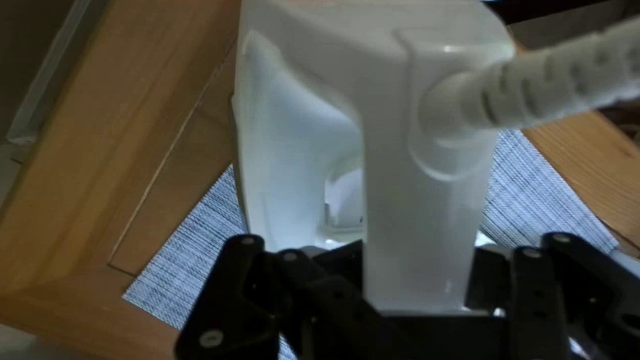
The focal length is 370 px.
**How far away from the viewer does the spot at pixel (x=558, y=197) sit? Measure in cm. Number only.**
37.1

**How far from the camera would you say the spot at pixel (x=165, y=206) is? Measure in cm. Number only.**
30.0

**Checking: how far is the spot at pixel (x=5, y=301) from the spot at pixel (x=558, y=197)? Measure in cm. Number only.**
49.9

